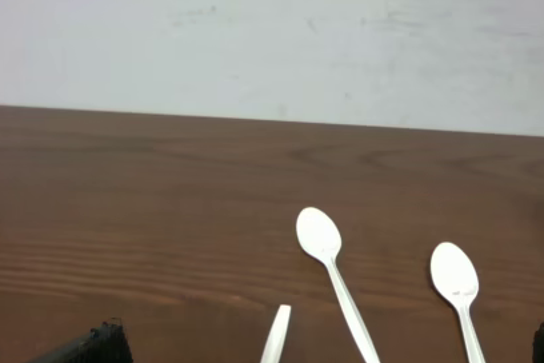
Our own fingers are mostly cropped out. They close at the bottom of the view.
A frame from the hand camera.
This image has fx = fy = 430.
Q: how far left or right do the fingers have to go to be in line with the spoon seen at 452,271
a. 4 in to the left
b. 4 in to the right
A: b
